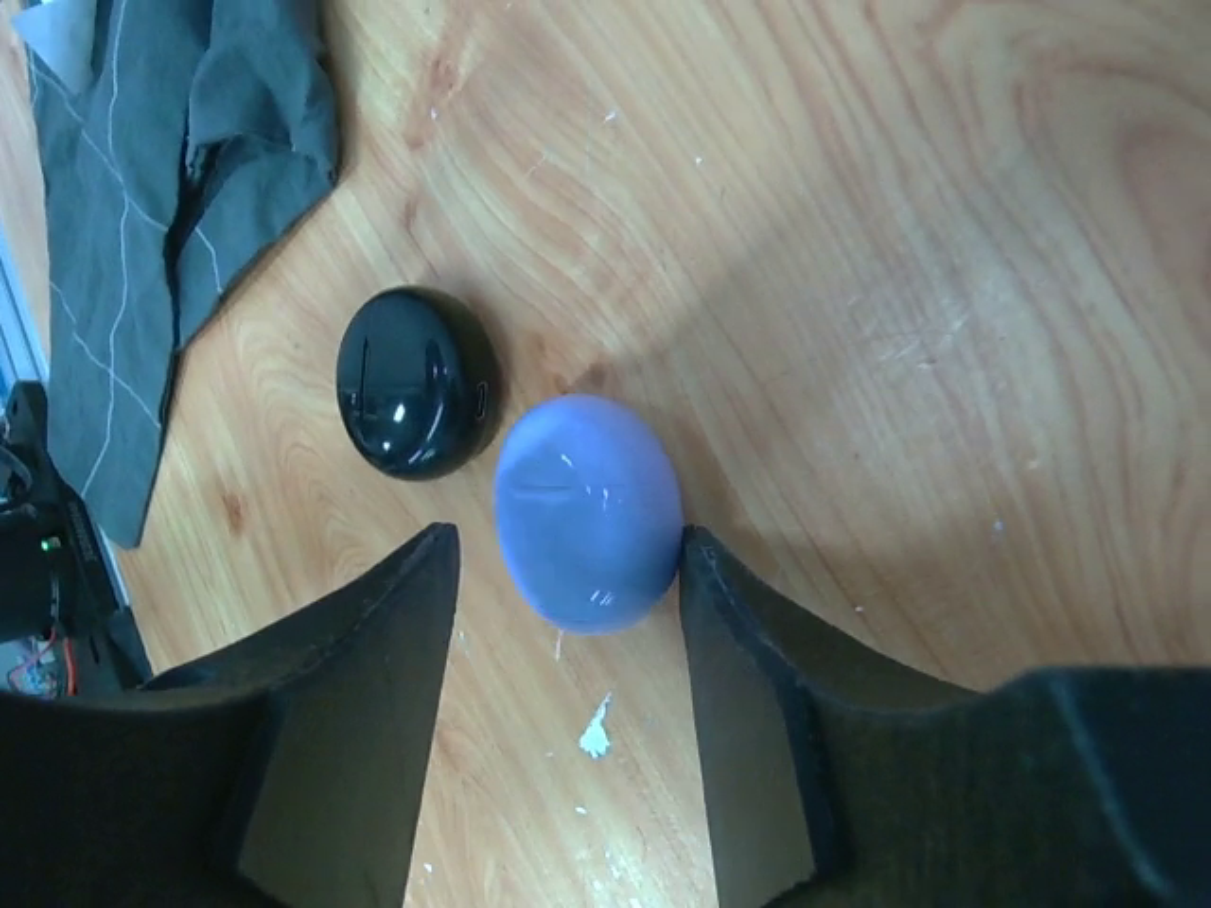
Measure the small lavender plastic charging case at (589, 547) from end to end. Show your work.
True span ≈ 4.6 cm
Edge pixels: (589, 396), (589, 632)
Apparent span = 632 - 396 = 236 px
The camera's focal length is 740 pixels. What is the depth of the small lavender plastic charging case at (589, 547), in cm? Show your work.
Depth = focal length × true span / apparent span = 740 × 4.6 / 236 = 14.4 cm
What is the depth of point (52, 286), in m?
0.34
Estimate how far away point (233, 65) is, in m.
0.21
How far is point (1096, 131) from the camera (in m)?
0.11
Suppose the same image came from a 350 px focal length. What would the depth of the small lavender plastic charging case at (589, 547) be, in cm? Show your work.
Depth = focal length × true span / apparent span = 350 × 4.6 / 236 = 6.8 cm
